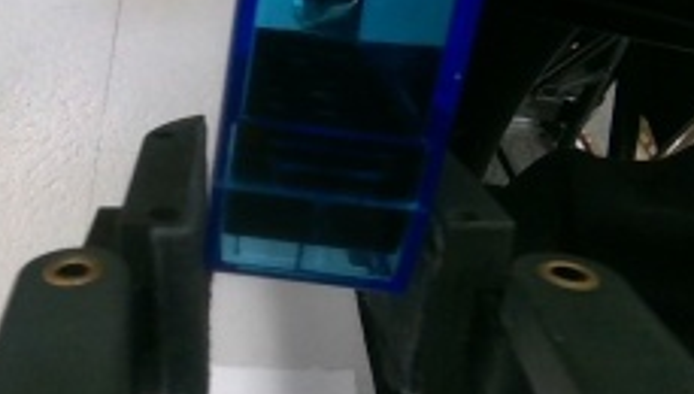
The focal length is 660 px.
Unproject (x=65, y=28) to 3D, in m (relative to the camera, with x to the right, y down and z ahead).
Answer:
(-0.148, -0.089, 0.331)

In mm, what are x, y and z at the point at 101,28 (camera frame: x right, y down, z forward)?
(-131, -90, 340)

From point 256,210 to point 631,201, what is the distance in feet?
0.794

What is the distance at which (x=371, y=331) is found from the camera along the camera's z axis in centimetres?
25.7

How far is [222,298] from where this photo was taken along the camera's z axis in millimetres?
246

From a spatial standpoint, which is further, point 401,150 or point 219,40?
point 219,40

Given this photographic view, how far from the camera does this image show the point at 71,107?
0.292 metres

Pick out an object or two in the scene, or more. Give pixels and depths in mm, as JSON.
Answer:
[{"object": "stamp", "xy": [325, 177], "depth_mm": 85}]

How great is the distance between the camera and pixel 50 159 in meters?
0.266

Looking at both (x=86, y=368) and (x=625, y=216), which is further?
(x=625, y=216)

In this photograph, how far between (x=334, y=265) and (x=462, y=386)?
0.025 meters

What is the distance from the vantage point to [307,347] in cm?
24.3

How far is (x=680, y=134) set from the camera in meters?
1.164

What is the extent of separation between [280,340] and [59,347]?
18.6cm

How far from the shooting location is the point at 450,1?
7.8 centimetres

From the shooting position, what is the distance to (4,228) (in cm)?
23.5

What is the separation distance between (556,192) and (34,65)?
0.259 metres

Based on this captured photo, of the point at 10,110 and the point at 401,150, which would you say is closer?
the point at 401,150
